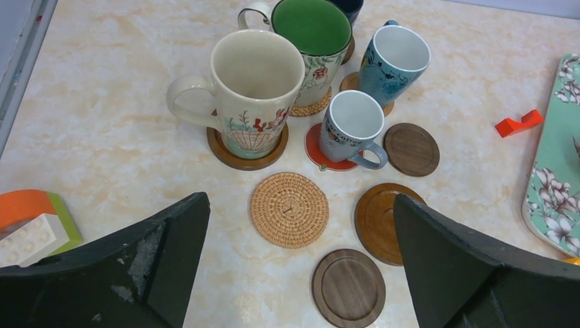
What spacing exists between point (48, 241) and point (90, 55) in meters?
0.274

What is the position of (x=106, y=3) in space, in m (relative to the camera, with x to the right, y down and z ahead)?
(-0.285, -0.250, 0.501)

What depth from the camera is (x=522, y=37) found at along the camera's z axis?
65.4 centimetres

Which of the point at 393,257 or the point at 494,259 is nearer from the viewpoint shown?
the point at 494,259

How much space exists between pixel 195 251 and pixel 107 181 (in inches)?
12.20

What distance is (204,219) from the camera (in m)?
0.146

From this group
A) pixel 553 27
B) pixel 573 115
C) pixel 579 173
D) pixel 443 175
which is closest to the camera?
pixel 443 175

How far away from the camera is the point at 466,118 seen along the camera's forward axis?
0.529 meters

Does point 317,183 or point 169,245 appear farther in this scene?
point 317,183

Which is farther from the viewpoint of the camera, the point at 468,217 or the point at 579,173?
the point at 579,173

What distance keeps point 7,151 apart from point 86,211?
0.400 ft

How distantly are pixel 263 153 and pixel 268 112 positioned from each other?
10.6 centimetres

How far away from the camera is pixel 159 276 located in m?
0.099

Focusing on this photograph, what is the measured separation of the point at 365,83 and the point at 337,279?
26.6 cm

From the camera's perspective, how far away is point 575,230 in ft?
1.530

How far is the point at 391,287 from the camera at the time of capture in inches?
15.36

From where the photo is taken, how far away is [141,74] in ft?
1.501

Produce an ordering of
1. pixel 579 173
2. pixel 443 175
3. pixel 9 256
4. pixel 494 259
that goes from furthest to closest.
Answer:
pixel 579 173, pixel 443 175, pixel 9 256, pixel 494 259

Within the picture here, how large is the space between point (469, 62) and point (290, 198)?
1.481 feet

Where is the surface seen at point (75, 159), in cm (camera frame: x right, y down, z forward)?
(-25.8, -0.6, 39.1)

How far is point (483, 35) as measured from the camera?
0.634m

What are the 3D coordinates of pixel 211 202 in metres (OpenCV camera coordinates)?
(-0.096, 0.047, 0.398)

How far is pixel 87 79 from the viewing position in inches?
17.32
